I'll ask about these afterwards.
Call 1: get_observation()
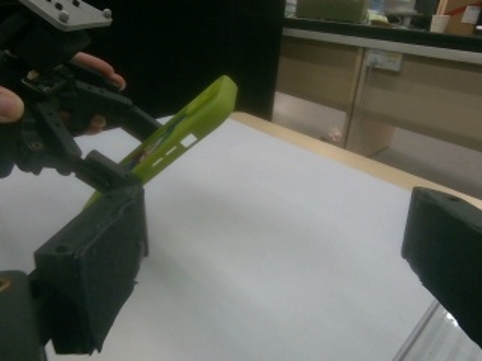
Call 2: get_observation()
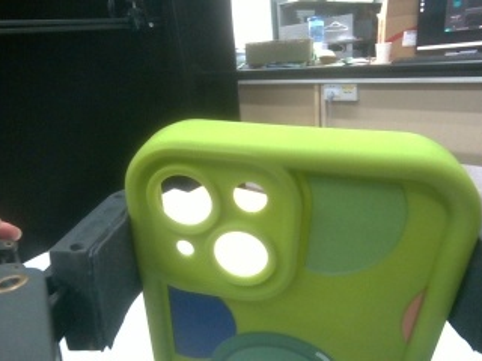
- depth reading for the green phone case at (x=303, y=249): 8 cm
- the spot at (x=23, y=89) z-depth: 105 cm
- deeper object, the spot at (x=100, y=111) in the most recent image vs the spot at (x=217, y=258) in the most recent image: The spot at (x=100, y=111) in the most recent image
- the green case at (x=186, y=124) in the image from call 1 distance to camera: 23 cm
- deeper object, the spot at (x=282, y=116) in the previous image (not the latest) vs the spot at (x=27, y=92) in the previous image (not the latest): The spot at (x=282, y=116) in the previous image (not the latest)
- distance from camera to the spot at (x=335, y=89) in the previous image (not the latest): 184 cm
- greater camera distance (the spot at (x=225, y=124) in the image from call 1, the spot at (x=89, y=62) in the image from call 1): The spot at (x=225, y=124) in the image from call 1
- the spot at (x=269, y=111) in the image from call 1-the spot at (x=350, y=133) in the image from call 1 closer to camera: The spot at (x=269, y=111) in the image from call 1
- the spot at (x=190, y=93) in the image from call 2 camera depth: 152 cm
